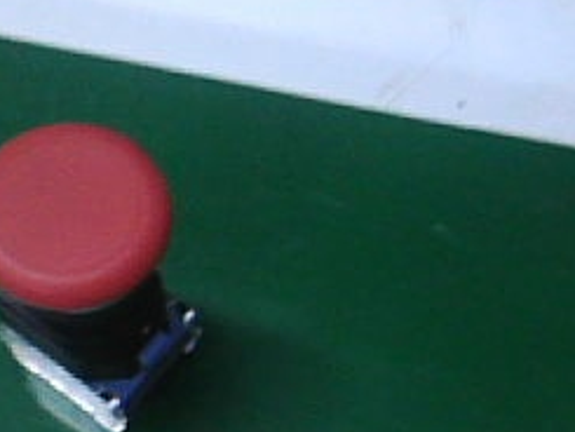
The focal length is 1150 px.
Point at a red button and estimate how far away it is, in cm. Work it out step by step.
Pixel: (66, 205)
Opposite edges: (68, 125), (68, 308)
Size in pixels = 308 - 125 = 183 px
Real size ≈ 3.5 cm
Depth = focal length · real size / size in pixels = 1150 · 3.5 / 183 = 22.0 cm
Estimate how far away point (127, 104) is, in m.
0.300
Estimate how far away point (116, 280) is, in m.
0.205
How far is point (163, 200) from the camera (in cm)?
21.0
